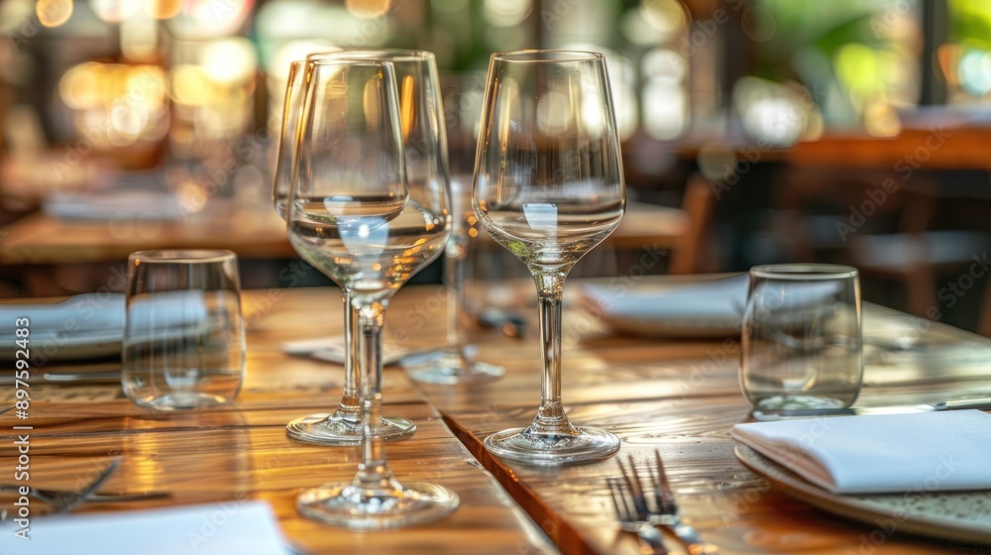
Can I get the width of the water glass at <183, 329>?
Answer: That'd be about 2.7 in.
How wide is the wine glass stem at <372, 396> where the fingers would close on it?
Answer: Roughly 0.3 in.
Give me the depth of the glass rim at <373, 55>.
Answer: The glass rim at <373, 55> sits about 32.9 in away.
